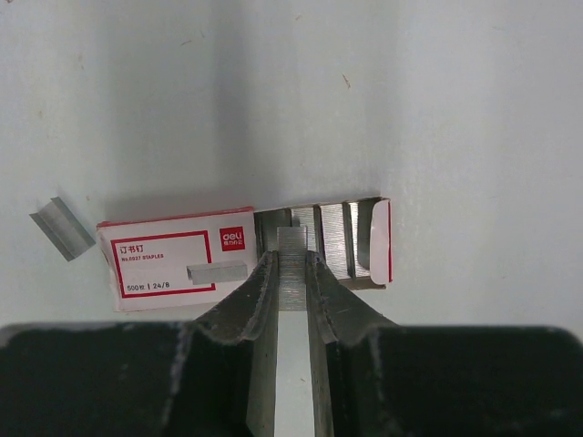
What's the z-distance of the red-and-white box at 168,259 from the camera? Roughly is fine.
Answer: 157 mm
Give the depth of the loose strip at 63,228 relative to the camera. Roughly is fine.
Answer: 164 mm
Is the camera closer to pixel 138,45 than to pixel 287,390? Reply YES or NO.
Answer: YES
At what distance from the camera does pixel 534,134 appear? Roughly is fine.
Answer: 161 mm
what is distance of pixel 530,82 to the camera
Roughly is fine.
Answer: 157 mm
